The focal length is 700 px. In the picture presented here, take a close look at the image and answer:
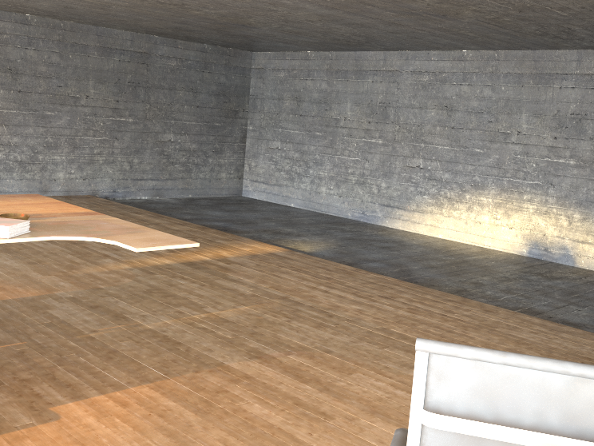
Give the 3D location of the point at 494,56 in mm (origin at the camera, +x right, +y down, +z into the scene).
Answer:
(2594, -2183, 9041)

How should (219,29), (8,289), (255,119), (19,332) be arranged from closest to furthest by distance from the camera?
(19,332), (8,289), (219,29), (255,119)

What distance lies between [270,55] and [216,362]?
29.0 feet

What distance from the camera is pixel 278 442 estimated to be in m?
3.20

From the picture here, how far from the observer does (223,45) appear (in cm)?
1177

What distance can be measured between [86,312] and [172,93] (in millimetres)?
7143

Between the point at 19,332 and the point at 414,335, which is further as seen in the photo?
the point at 414,335

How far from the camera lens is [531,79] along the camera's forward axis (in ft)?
28.5

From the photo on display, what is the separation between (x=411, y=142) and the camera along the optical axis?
1008 cm

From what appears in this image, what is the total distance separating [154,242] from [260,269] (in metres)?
2.98

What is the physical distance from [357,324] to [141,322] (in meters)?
1.50

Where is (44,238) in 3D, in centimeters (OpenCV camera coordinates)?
(-126, 7, 359)

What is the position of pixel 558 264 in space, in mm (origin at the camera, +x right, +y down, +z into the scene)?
(3184, 499, 8520)

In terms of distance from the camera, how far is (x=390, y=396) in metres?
3.81

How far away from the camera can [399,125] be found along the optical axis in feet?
33.5

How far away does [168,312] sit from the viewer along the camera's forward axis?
5.02 m

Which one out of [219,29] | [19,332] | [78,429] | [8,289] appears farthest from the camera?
[219,29]

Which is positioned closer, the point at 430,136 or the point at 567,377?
the point at 567,377

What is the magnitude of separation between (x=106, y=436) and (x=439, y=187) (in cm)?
735

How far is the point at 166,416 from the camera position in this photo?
339 cm

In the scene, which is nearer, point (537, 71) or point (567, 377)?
point (567, 377)

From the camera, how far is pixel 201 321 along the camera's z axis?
4877 mm

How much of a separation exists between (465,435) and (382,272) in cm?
582
